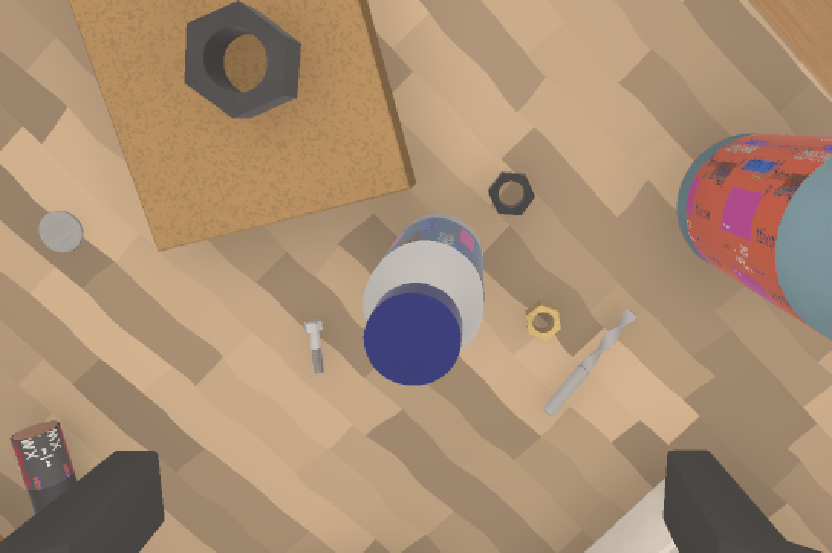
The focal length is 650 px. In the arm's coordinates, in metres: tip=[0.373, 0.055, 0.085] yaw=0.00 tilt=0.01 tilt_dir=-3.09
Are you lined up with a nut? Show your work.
Nut: at (517, 206)
Where the gripper would land: (446, 317)
Error right in the picture ≈ 0.027 m
Error up in the picture ≈ 0.020 m
Picture right, in the arm's axes = (cos(yaw), sin(yaw)) = (cos(0.00), sin(0.00)) = (1.000, 0.000)
Picture up, in the arm's axes = (-sin(yaw), cos(yaw)) = (0.000, 1.000)
Move = error right × picture right + error up × picture up = 0.027 × (1.000, 0.000) + 0.020 × (0.000, 1.000) = (0.027, 0.020) m
Target = tip + move = (0.373, 0.055) + (0.027, 0.020) = (0.400, 0.075) m
Length of the move = √(0.027² + 0.020²) = 0.034 m
Lined up (within 0.02 m)? 0.034 ≥ 0.02, so no
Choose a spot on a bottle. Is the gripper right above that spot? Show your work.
Bottle: at (424, 300)
Where the gripper would land: (446, 317)
Error right in the picture ≈ -0.007 m
Error up in the picture ≈ 0.006 m
Picture right, in the arm's axes = (cos(yaw), sin(yaw)) = (cos(0.00), sin(0.00)) = (1.000, 0.000)
Picture up, in the arm's axes = (-sin(yaw), cos(yaw)) = (0.000, 1.000)
Move = error right × picture right + error up × picture up = -0.007 × (1.000, 0.000) + 0.006 × (0.000, 1.000) = (-0.007, 0.006) m
Target = tip + move = (0.373, 0.055) + (-0.007, 0.006) = (0.366, 0.061) m
Length of the move = √((-0.007)² + 0.006²) = 0.009 m
Lined up (within 0.02 m)? 0.009 < 0.02, so yes
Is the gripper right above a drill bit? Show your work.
Drill bit: at (586, 365)
Where the gripper would land: (446, 317)
Error right in the picture ≈ 0.063 m
Error up in the picture ≈ -0.061 m
Picture right, in the arm's axes = (cos(yaw), sin(yaw)) = (cos(0.00), sin(0.00)) = (1.000, 0.000)
Picture up, in the arm's axes = (-sin(yaw), cos(yaw)) = (0.000, 1.000)
Move = error right × picture right + error up × picture up = 0.063 × (1.000, 0.000) + (-0.061) × (0.000, 1.000) = (0.063, -0.061) m
Target = tip + move = (0.373, 0.055) + (0.063, -0.061) = (0.436, -0.006) m
Length of the move = √(0.063² + (-0.061)²) = 0.088 m
Lined up (within 0.02 m)? 0.088 ≥ 0.02, so no
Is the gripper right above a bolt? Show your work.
Bolt: at (315, 344)
Where the gripper would land: (446, 317)
Error right in the picture ≈ -0.072 m
Error up in the picture ≈ -0.050 m
Picture right, in the arm's axes = (cos(yaw), sin(yaw)) = (cos(0.00), sin(0.00)) = (1.000, 0.000)
Picture up, in the arm's axes = (-sin(yaw), cos(yaw)) = (0.000, 1.000)
Move = error right × picture right + error up × picture up = -0.072 × (1.000, 0.000) + (-0.050) × (0.000, 1.000) = (-0.072, -0.050) m
Target = tip + move = (0.373, 0.055) + (-0.072, -0.050) = (0.301, 0.005) m
Length of the move = √((-0.072)² + (-0.050)²) = 0.088 m
Lined up (within 0.02 m)? 0.088 ≥ 0.02, so no
